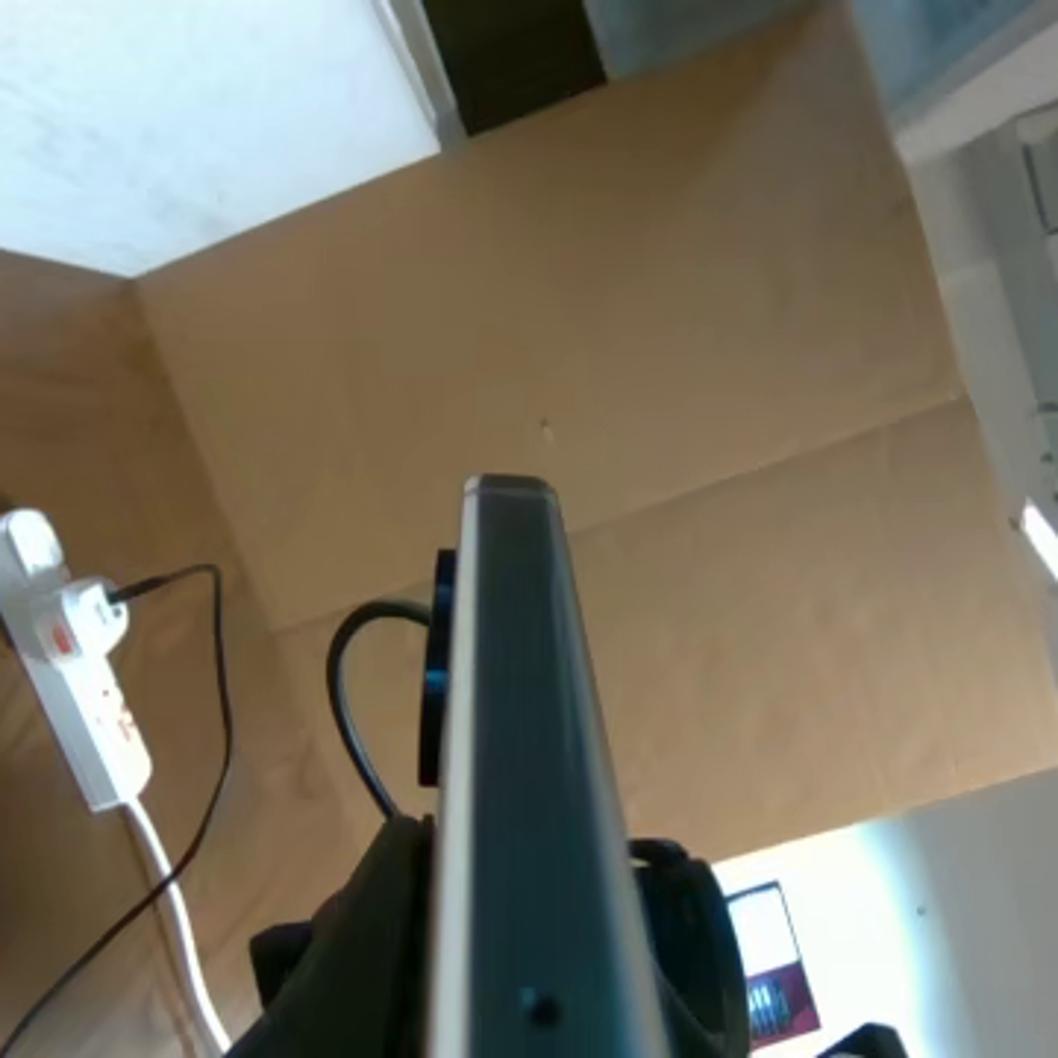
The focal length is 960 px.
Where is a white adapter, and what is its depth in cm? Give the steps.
Position in the image: (60, 618)
Edges: (17, 513), (143, 785)
Apparent size = sqrt((143 - 17)^2 + (785 - 513)^2) = 300 px
Actual size ≈ 20.3 cm
Distance = focal length * actual size / apparent size = 960 * 20.3 / 300 = 65.0 cm
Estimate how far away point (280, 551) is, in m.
1.03
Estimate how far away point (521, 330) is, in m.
0.97
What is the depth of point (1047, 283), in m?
2.78
